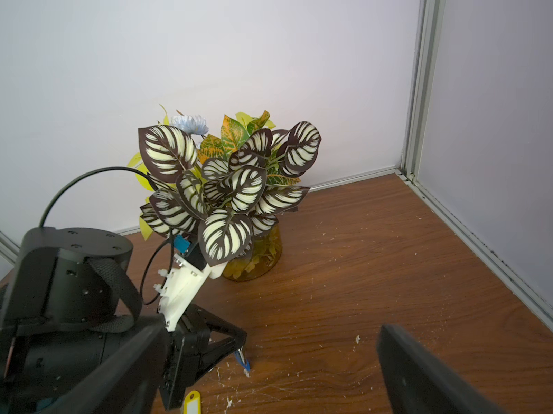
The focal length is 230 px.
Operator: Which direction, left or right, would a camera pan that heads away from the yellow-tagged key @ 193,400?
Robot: right
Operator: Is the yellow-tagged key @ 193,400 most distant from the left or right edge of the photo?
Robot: right
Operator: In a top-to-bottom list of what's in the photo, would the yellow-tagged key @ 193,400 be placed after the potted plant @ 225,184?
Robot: yes
